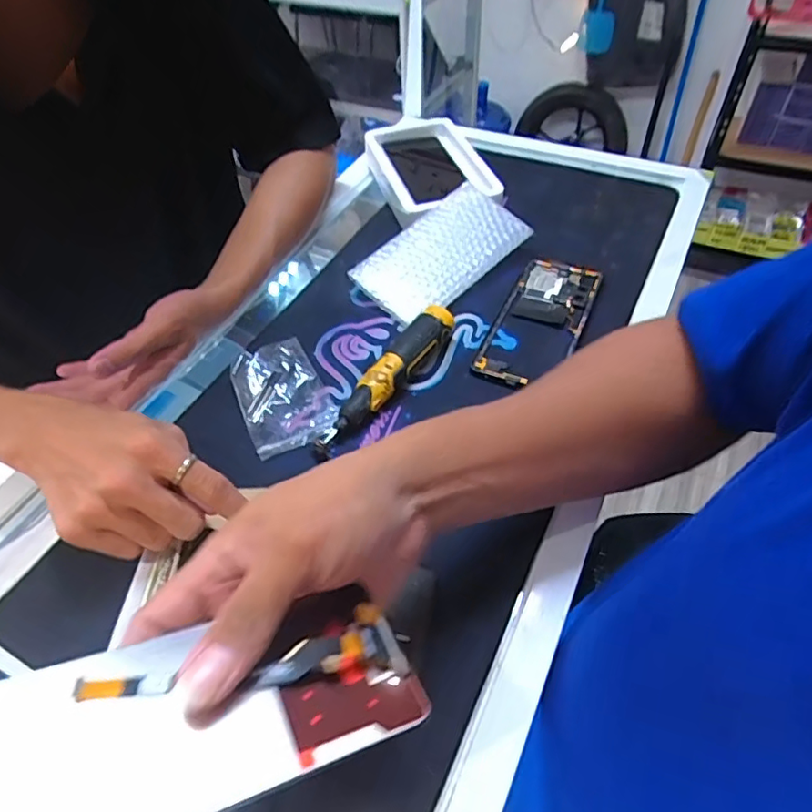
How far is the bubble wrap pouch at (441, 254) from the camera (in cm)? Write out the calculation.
Opposite edges: (378, 306), (506, 208)
Physical span across the line of sight ≈ 15.3 cm
Apparent span = √((506 - 378)² + (306 - 208)²) = 161 px
Focal length ≈ 570 px
Depth = focal length · physical span / apparent span = 570 · 15.3 / 161 = 54.2 cm
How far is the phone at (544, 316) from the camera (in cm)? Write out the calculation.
Opposite edges: (575, 265), (508, 386)
Physical span across the line of sight ≈ 12.3 cm
Apparent span = √((575 - 508)² + (386 - 265)²) = 138 px
Depth = focal length · physical span / apparent span = 570 · 12.3 / 138 = 50.8 cm
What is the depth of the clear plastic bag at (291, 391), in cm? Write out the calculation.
Opposite edges: (267, 344), (305, 446)
Physical span across the line of sight ≈ 8.7 cm
Apparent span = √((305 - 267)² + (446 - 344)²) = 109 px
Depth = focal length · physical span / apparent span = 570 · 8.7 / 109 = 45.5 cm
